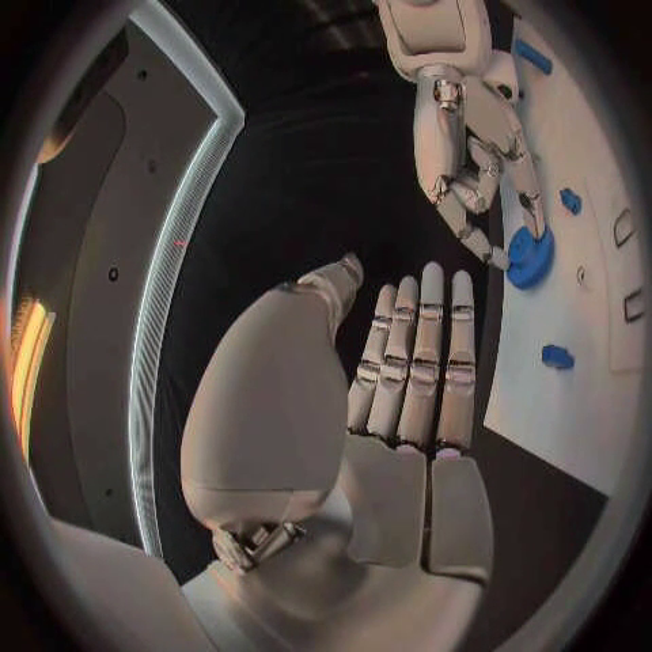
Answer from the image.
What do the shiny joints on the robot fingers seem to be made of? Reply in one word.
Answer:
Metal
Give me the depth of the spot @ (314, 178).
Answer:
65.9 cm
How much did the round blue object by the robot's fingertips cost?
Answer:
I can't tell its price from the photo.
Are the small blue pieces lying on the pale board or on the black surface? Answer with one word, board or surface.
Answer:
Board
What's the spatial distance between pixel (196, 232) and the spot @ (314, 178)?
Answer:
95.5 cm
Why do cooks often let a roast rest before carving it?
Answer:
So it keeps more juice
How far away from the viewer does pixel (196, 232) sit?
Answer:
103.5 cm
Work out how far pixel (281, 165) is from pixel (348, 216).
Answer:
49.8 cm
